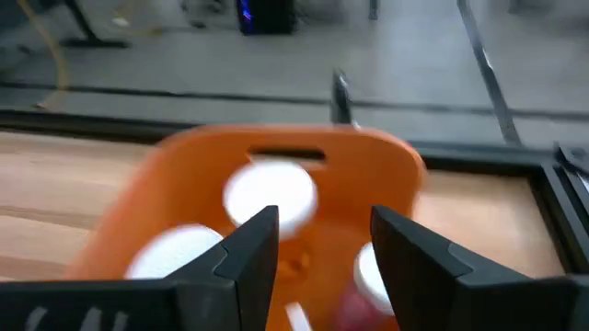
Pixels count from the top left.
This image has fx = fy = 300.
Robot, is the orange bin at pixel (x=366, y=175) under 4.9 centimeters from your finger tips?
no
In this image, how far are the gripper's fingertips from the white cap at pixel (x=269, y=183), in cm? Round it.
About 6 centimeters.
